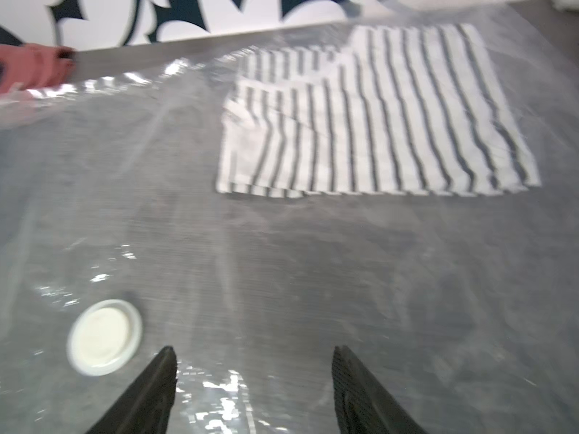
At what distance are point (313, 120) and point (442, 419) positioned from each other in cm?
24.3

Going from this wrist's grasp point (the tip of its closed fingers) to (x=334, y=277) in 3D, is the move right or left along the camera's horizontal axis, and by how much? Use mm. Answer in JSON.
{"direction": "right", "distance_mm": 45}

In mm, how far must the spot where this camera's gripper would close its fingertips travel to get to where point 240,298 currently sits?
109

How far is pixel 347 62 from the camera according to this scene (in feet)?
0.960

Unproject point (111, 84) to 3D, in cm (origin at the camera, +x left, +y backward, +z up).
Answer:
(25.8, -32.6, 17.9)

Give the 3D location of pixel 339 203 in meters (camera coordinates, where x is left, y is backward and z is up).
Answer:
(-0.043, -0.224, 0.011)

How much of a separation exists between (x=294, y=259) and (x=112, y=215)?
0.652 feet

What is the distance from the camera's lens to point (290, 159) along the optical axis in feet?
0.806

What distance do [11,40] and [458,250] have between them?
0.746 meters

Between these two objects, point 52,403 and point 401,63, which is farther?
point 401,63

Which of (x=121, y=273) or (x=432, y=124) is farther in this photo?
(x=432, y=124)

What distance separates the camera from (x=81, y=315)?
0.201 m

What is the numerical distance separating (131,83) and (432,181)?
0.385 meters

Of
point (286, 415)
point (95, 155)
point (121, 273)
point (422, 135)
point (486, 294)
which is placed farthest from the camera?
point (95, 155)

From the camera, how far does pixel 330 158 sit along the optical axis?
0.242 meters

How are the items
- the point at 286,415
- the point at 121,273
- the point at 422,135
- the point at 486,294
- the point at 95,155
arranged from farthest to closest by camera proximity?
1. the point at 95,155
2. the point at 422,135
3. the point at 121,273
4. the point at 486,294
5. the point at 286,415

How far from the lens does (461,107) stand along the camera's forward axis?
0.823 ft

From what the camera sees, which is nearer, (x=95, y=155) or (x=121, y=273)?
(x=121, y=273)

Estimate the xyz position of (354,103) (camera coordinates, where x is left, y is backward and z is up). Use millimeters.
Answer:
(-66, -266, 111)

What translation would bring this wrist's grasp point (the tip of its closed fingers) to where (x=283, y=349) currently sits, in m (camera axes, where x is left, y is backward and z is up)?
(-0.005, -0.087, -0.041)

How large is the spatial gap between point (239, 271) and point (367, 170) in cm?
14.4

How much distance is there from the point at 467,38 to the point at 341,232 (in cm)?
25.2

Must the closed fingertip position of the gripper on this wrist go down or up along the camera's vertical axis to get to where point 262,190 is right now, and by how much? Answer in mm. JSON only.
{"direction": "up", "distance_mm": 76}

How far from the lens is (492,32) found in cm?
28.7

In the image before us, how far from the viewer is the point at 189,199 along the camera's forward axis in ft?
0.787

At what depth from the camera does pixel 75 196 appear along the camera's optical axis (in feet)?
0.840

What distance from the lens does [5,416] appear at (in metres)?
0.173
